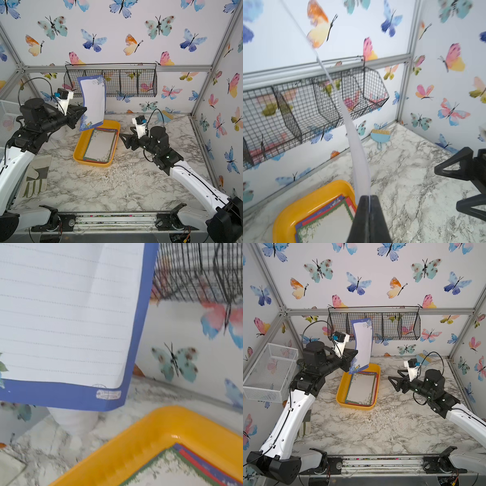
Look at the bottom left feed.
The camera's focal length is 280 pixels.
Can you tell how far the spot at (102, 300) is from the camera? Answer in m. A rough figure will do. 0.19 metres
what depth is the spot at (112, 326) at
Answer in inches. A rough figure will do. 8 inches
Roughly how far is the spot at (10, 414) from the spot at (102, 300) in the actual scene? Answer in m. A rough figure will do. 0.65 metres
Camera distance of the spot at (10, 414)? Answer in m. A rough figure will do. 0.75 metres
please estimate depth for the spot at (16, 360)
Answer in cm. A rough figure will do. 19 centimetres
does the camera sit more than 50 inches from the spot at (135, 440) no
